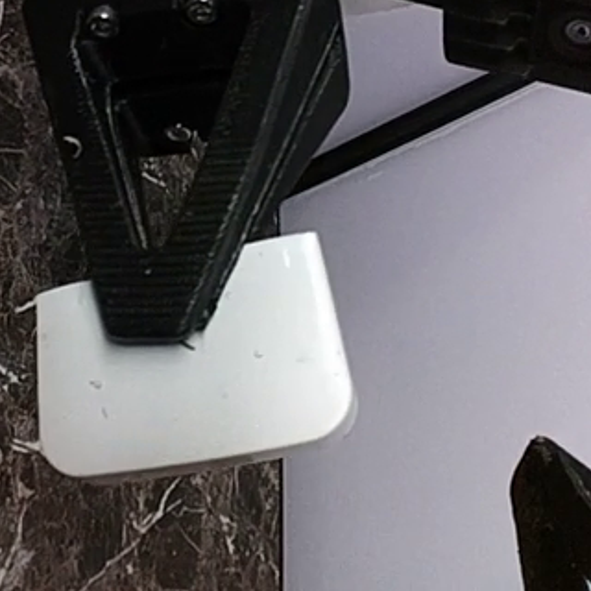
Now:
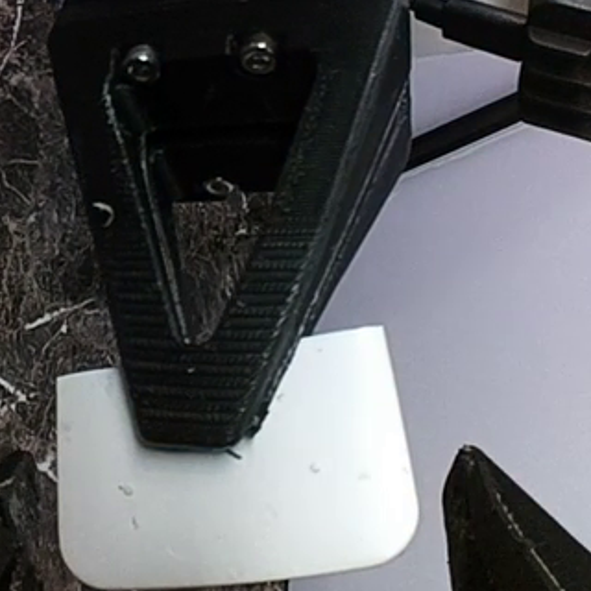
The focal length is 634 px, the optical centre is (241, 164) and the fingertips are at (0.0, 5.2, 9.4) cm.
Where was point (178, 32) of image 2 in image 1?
out of view
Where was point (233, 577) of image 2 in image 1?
[191, 455]
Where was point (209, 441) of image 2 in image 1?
[165, 331]
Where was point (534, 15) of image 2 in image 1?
out of view
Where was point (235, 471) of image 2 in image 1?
[189, 361]
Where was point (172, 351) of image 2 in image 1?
[132, 257]
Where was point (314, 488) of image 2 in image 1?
[259, 371]
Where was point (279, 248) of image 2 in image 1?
[221, 165]
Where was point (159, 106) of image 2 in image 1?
[121, 59]
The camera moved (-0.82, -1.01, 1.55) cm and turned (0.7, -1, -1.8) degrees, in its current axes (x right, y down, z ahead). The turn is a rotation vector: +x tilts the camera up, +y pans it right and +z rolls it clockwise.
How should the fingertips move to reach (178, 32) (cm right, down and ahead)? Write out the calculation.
Match in image 1: out of view, so can't triangulate
Depth by eye: about 10.9 cm
Right of the camera = (x - centre x) * depth / focal length = (178 - 241) * 10.9 / 634 = -1.1 cm
Down from the camera = (y - centre y) * depth / focal length = (32 - 164) * 10.9 / 634 = -2.3 cm
From the fingertips = (right, down, depth) - fingertips = (-1.1, -2.3, 10.9) - (0.0, 5.2, 9.4) = (-1.1, -7.5, 1.5) cm
Between the fingers? no
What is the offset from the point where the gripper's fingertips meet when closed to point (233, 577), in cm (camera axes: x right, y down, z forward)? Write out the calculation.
Match in image 1: (191, 455)
Lens distortion: too large to triangulate
Depth by eye: about 7.7 cm
Right of the camera: about -0.1 cm
Down from the camera: about 5.8 cm
From the fingertips = (right, down, depth) - fingertips = (-0.1, 5.8, 7.7) - (0.0, 5.2, 9.4) = (-0.1, 0.6, -1.7) cm
Between the fingers? yes
